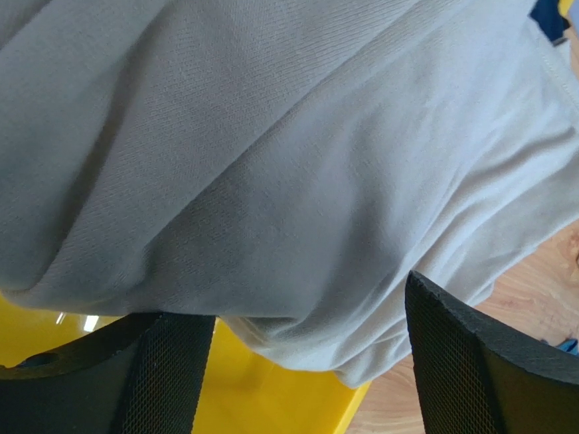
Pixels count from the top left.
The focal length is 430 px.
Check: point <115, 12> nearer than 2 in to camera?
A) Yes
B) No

B) No

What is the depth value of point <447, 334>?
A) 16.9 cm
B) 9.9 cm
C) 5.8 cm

B) 9.9 cm

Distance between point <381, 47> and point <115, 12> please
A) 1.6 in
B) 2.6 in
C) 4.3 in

B) 2.6 in

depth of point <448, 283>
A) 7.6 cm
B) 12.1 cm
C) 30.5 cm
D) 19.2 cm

D) 19.2 cm

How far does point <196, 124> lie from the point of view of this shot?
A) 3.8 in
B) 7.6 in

A) 3.8 in

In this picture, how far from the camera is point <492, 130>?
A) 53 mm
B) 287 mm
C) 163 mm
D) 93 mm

C) 163 mm

